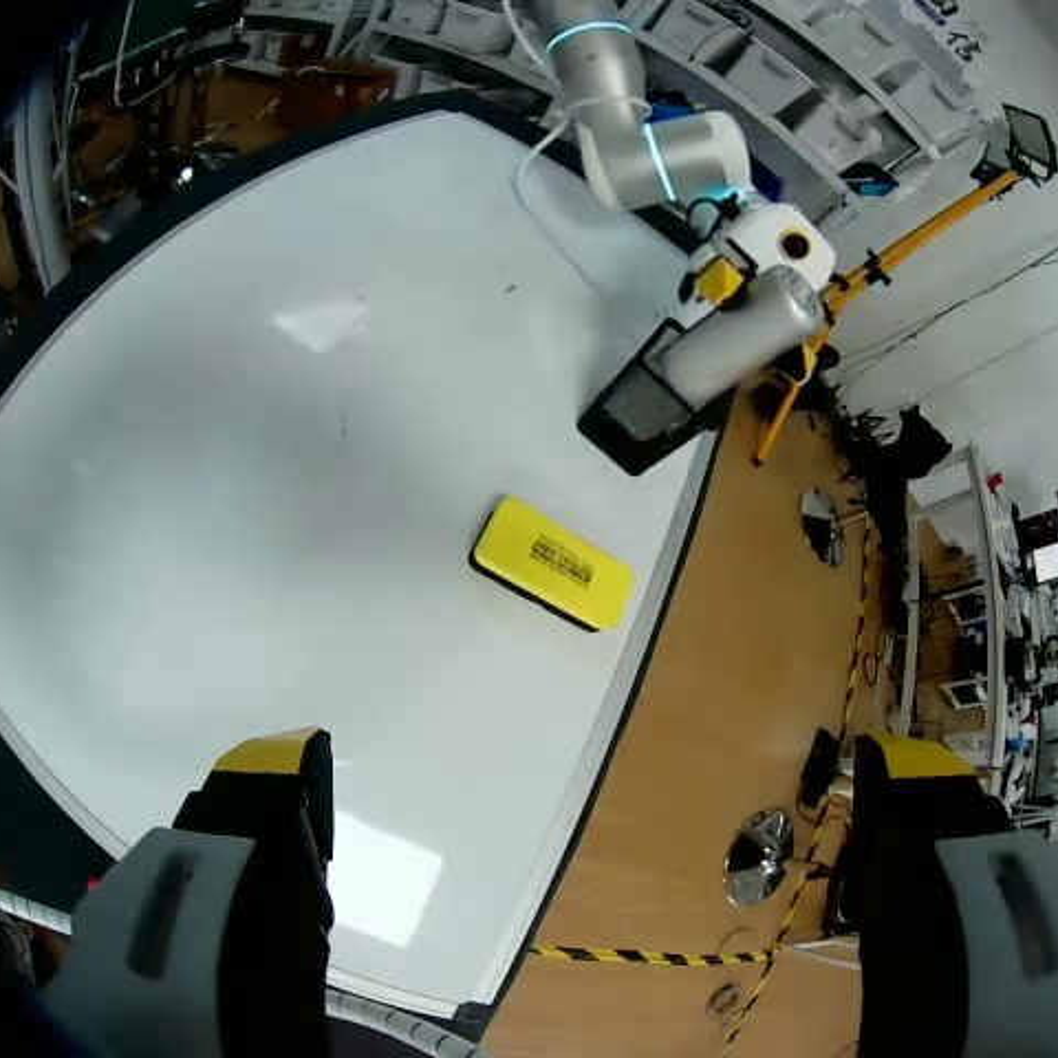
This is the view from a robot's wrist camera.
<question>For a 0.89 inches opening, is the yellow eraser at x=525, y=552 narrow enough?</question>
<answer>no</answer>
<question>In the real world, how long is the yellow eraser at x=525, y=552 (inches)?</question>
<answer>4.3</answer>
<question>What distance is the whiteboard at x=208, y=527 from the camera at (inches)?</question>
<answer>8.5</answer>
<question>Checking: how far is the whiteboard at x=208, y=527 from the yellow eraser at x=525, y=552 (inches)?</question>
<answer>8.4</answer>
